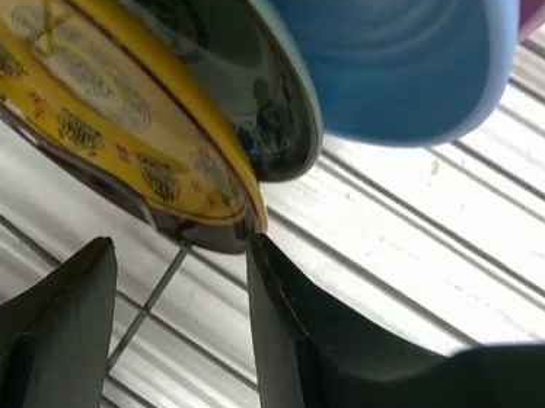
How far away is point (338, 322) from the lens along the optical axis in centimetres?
9.0

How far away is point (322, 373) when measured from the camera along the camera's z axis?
6.8 centimetres

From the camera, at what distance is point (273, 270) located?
0.115m

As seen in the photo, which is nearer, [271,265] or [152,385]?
[271,265]

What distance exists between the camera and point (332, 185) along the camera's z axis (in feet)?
0.810

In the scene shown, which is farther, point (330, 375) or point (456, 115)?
point (456, 115)

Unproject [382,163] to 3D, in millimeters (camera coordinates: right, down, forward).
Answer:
(45, -17, 247)

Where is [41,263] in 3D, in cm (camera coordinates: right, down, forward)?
(-10.2, 2.6, 24.7)

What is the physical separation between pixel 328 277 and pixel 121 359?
96 mm

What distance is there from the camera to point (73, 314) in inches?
3.74

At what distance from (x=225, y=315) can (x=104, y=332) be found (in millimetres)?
129

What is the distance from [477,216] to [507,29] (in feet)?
0.539

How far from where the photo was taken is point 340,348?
78mm

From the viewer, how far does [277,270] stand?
0.115m

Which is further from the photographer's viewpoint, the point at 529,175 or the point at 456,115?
the point at 529,175

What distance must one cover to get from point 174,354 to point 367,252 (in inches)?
3.68

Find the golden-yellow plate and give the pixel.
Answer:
(45, 67)

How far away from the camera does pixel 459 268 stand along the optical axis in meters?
0.249
